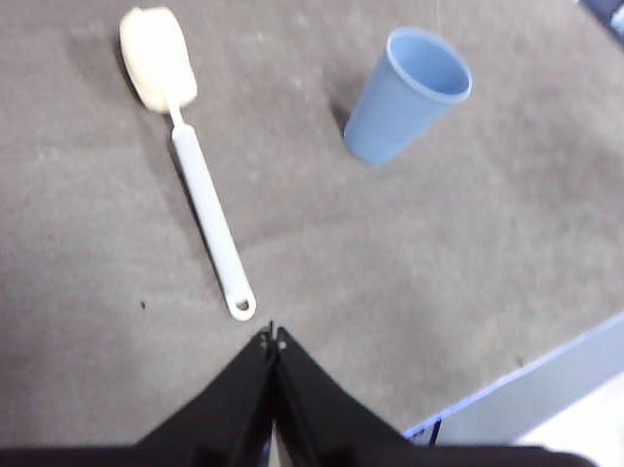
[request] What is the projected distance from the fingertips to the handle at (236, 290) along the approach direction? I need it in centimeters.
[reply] 23.2 cm in the pointing direction.
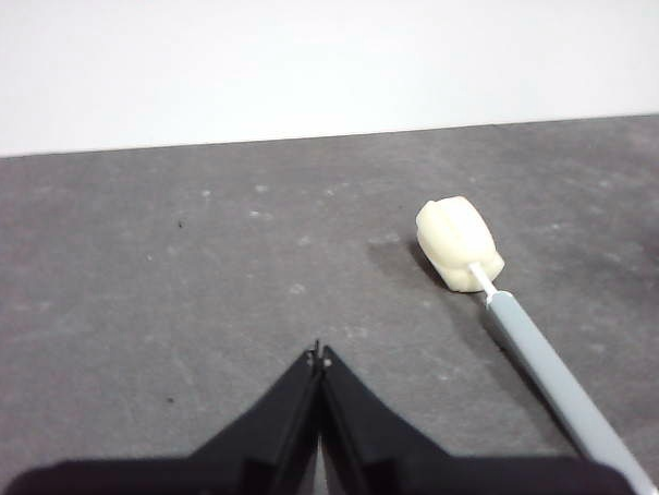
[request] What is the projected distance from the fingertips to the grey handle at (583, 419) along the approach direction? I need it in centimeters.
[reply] 10.5 cm in the pointing direction.
